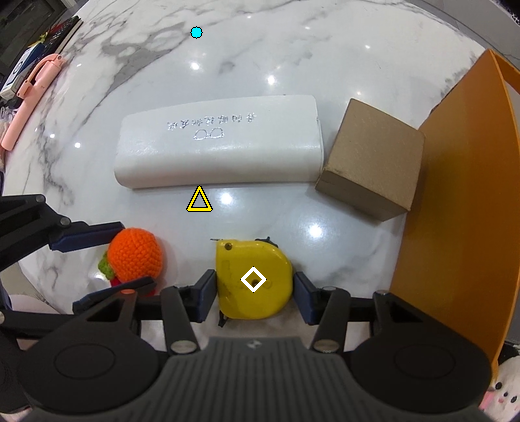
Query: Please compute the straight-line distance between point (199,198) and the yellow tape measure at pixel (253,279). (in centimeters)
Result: Approx. 8.6 cm
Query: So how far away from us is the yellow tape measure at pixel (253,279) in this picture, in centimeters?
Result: Approx. 12.6 cm
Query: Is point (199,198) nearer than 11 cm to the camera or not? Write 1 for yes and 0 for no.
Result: 0
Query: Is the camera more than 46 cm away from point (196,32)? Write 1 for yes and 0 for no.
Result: 0
